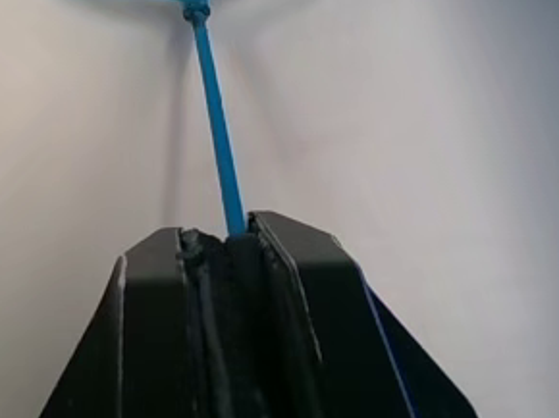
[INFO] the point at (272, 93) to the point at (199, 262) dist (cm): 7
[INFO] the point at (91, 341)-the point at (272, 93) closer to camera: point at (91, 341)
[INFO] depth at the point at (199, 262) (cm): 8
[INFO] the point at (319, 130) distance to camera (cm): 14
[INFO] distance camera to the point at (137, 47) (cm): 15
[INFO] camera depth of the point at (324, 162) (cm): 14
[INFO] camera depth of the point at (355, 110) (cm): 14
